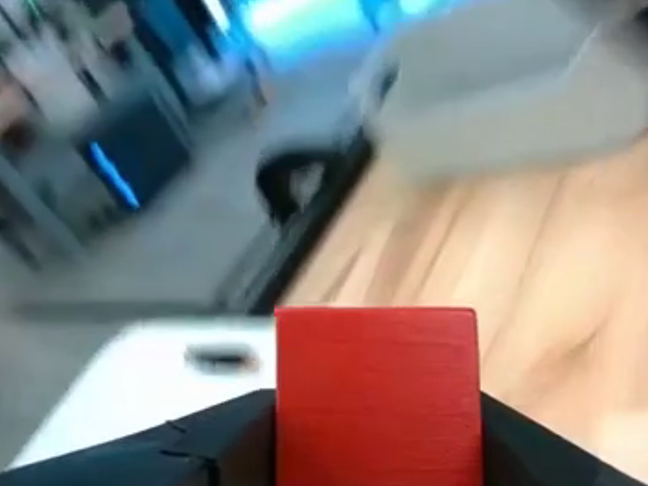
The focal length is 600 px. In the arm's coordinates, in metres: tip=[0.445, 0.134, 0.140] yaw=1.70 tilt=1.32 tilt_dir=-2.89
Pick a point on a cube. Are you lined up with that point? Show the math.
Cube: pixel (378, 405)
Spot straight below the gripper: (365, 419)
Error right in the picture ≈ 0.007 m
Error up in the picture ≈ -0.012 m (measured parallel to the ground, though from here the point appears above the landing spot)
Picture right, in the arm's axes = (cos(yaw), sin(yaw)) = (cos(1.70), sin(1.70)) = (-0.129, 0.992)
Picture up, in the arm's axes = (-sin(yaw), cos(yaw)) = (-0.992, -0.129)
Move = error right · picture right + error up · picture up = 0.007 · (-0.129, 0.992) + (-0.012) · (-0.992, -0.129) = (0.011, 0.008) m
New position = tip + move = (0.445, 0.134) + (0.011, 0.008) = (0.456, 0.142) m
Distance to move = √(0.011² + 0.008²) = 0.014 m
Lined up (within 0.02 m)? 0.014 < 0.02, so yes
